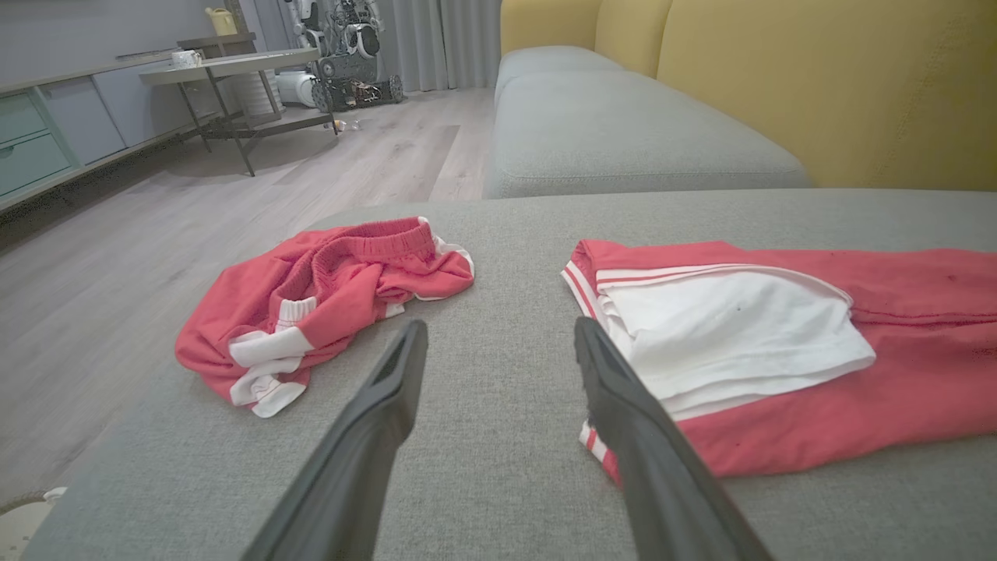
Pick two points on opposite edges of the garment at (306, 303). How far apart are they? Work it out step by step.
Real span ~ 18.3 cm
Endpoints: (200, 374), (428, 224)
Apparent span = sqrt((428 - 200)**2 + (374 - 224)**2) = 273 px
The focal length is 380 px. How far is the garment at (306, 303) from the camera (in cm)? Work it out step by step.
Distance = focal length * real span / apparent span = 380 * 18.3 / 273 = 25.5 cm
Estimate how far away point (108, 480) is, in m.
0.214
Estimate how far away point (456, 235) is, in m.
0.392
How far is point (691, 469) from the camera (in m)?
0.062
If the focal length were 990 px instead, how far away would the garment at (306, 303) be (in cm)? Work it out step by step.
Distance = focal length * real span / apparent span = 990 * 18.3 / 273 = 66.4 cm
